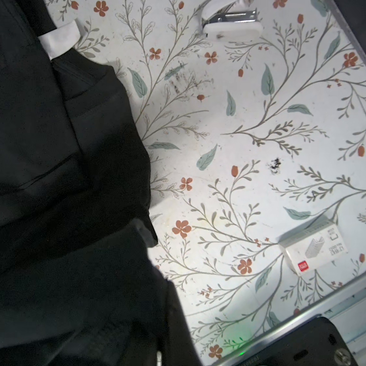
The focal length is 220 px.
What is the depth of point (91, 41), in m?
0.251
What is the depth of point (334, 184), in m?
0.235
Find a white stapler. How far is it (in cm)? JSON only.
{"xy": [232, 24], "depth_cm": 21.7}
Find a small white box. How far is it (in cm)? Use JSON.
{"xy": [314, 248], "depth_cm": 22.1}
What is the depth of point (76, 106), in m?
0.240
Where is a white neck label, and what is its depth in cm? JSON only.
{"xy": [60, 40], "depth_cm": 24.6}
